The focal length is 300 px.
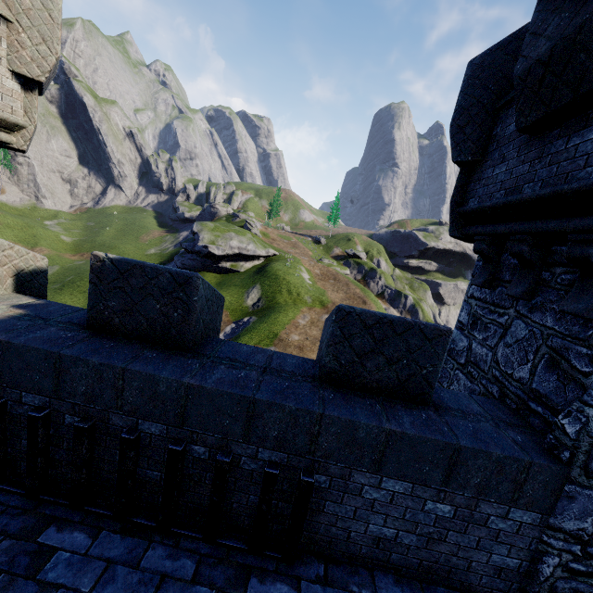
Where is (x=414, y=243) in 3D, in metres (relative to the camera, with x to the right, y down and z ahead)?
(27.39, -12.35, 68.75)

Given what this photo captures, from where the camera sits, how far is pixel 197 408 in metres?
3.09

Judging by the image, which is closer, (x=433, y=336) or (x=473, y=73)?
(x=433, y=336)

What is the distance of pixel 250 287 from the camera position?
39.8 metres

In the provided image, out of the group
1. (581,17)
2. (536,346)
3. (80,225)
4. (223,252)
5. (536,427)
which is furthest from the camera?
(80,225)

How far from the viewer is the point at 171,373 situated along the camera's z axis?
3.11m

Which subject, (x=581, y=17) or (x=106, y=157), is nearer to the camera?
(x=581, y=17)

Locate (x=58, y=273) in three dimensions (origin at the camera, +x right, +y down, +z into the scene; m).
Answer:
(-39.90, -3.81, 49.78)

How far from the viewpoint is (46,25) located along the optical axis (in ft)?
18.8

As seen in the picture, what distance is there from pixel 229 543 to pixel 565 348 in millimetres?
4304

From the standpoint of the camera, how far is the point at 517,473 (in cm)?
294

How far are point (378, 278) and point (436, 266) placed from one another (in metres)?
26.5

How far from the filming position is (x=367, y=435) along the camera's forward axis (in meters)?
2.99

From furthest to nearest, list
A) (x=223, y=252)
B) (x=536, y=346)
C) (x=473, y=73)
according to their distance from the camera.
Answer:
(x=223, y=252) → (x=473, y=73) → (x=536, y=346)

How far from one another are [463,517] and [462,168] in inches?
221

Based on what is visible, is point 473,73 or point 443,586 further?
point 473,73

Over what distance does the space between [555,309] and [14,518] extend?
646 centimetres

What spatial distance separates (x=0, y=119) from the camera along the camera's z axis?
221 inches

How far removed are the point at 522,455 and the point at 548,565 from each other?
4.17ft

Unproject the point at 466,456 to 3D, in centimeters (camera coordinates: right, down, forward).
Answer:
(169, 159, 295)

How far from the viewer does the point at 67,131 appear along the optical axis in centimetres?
7762

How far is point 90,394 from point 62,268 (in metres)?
61.8

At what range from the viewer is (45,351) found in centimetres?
310
